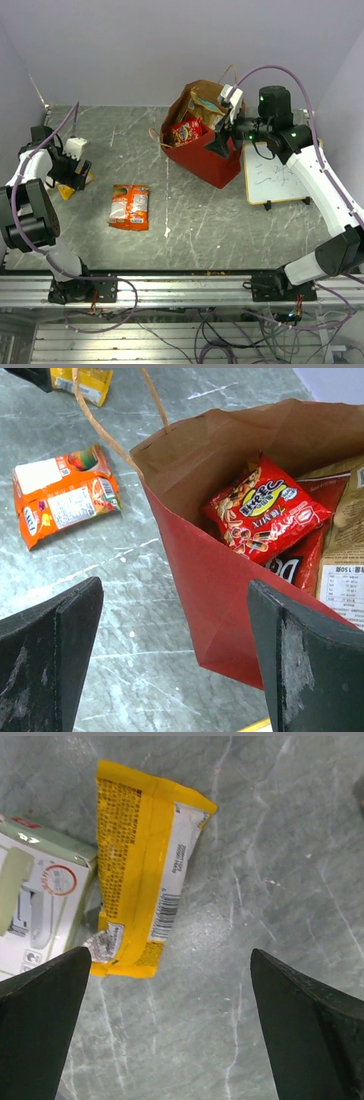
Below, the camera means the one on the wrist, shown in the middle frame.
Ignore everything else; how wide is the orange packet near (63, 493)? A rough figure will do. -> roughly 16 centimetres
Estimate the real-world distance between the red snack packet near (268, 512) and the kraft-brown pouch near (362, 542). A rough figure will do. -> roughly 9 centimetres
